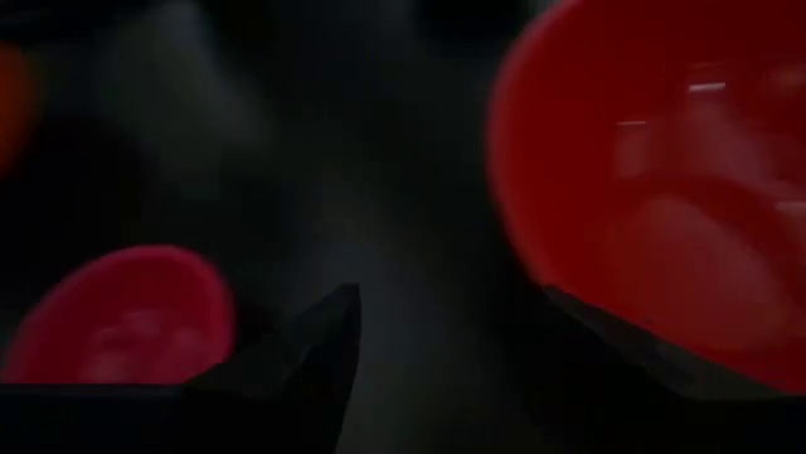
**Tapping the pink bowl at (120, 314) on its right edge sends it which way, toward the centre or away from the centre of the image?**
Away from the centre.

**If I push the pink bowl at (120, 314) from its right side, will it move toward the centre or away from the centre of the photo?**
Away from the centre.

